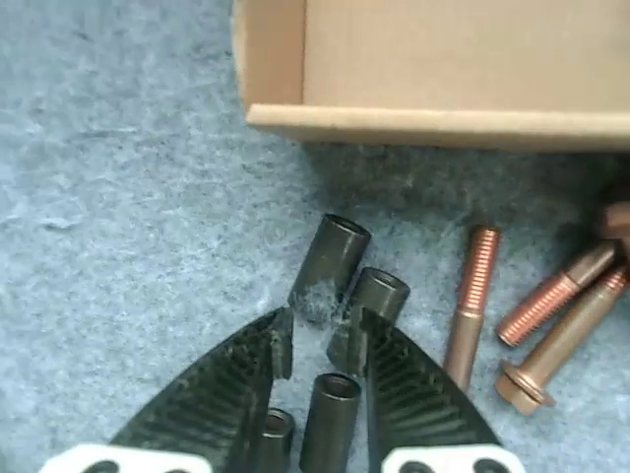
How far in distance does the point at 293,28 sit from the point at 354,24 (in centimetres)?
2.1

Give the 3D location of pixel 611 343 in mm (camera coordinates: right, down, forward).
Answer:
(94, 35, 147)

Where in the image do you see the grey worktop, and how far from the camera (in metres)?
[119,177], 0.174 metres

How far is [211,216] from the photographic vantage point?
0.169m

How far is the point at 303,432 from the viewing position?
175 mm

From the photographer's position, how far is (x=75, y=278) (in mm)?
185

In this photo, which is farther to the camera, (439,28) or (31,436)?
(31,436)

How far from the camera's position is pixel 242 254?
0.169m

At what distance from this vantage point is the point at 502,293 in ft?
0.499

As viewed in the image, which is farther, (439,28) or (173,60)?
(173,60)

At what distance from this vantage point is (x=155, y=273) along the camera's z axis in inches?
6.98

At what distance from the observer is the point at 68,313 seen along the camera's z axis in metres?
0.188

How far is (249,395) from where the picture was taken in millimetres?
92

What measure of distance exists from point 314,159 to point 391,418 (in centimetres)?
9.7

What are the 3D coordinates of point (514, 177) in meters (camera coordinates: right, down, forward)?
(0.061, -0.019, 0.146)

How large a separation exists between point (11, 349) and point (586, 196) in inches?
9.38

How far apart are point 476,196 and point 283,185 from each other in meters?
0.068
